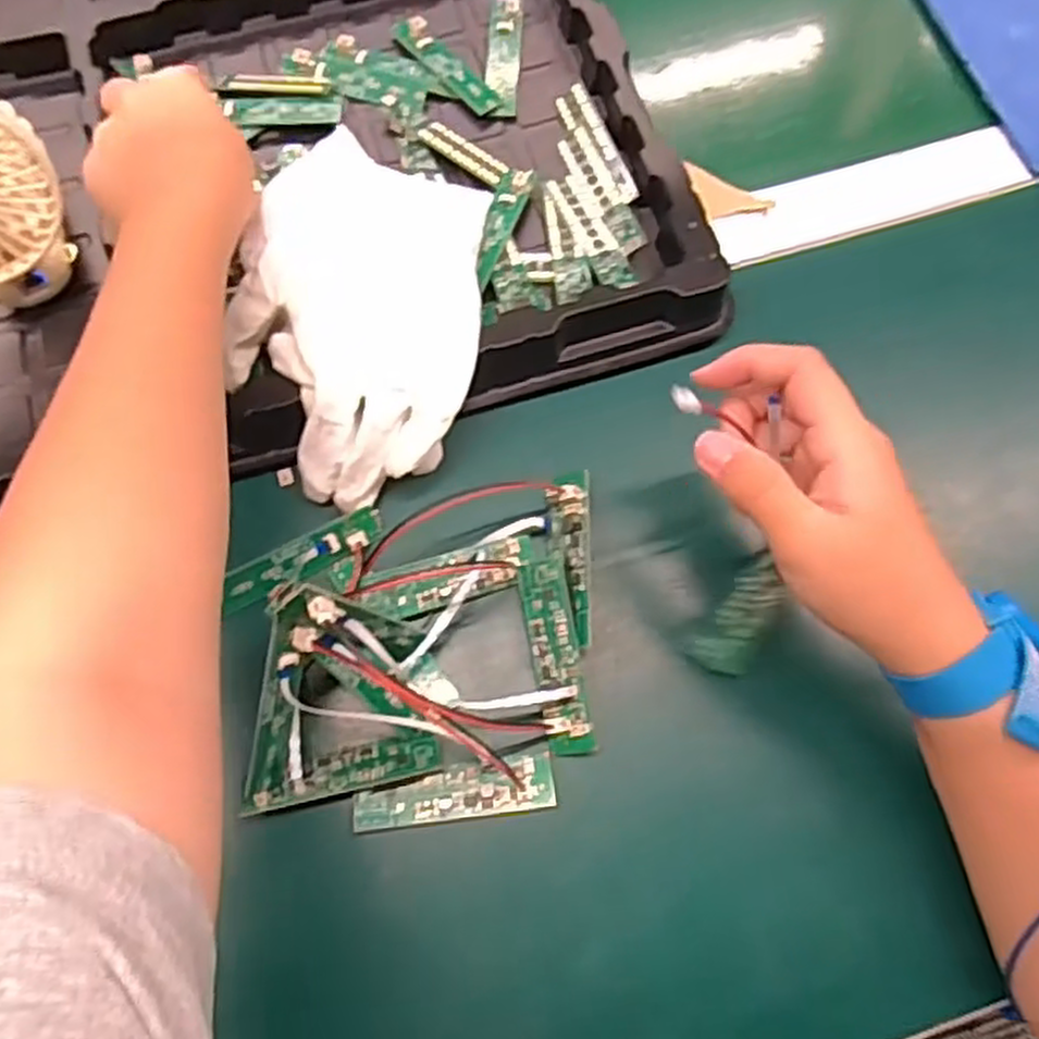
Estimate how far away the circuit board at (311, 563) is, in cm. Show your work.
Edges: (224, 611), (380, 535)
Physical span ≈ 7.9 cm
Span in pixels = √((380 - 224)² + (611 - 535)²) = 174 px
Focal length ≈ 850 px
Depth = focal length × physical span / span in pixels = 850 × 7.9 / 174 = 38.6 cm
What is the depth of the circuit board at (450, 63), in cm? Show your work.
Edges: (400, 21), (494, 117)
Physical span ≈ 7.5 cm
Span in pixels = √((494 - 400)² + (117 - 21)²) = 134 px
Depth = focal length × physical span / span in pixels = 850 × 7.5 / 134 = 47.6 cm
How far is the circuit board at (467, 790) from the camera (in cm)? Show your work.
Edges: (352, 810), (553, 777)
Physical span ≈ 8.5 cm
Span in pixels = √((553 - 352)² + (810 - 777)²) = 204 px
Depth = focal length × physical span / span in pixels = 850 × 8.5 / 204 = 35.4 cm
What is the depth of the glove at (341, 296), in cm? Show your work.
Edges: (341, 125), (343, 513)
Physical span ≈ 18.6 cm
Span in pixels = √((343 - 341)² + (513 - 125)²) = 388 px
Depth = focal length × physical span / span in pixels = 850 × 18.6 / 388 = 40.7 cm
